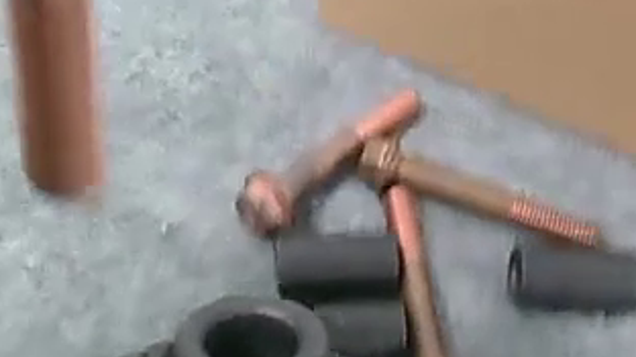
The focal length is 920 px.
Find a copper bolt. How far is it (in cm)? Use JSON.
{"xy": [384, 166], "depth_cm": 27.8}
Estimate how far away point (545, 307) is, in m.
0.26
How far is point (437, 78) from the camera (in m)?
0.32
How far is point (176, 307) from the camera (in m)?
0.27
